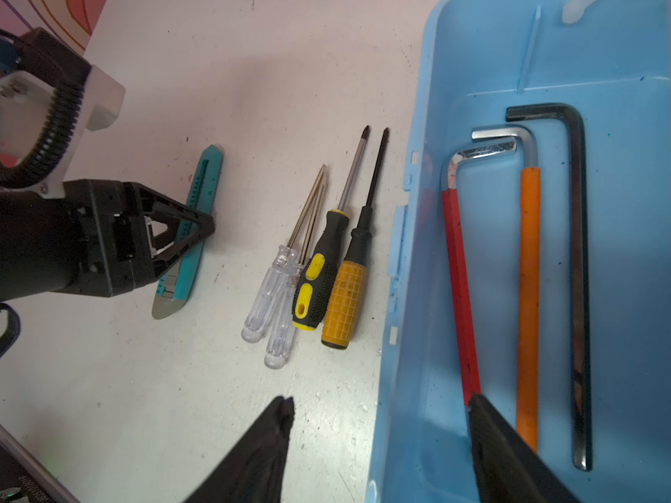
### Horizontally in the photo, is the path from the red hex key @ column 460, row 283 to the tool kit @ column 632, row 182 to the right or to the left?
right

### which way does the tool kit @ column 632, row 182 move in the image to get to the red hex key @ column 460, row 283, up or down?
down

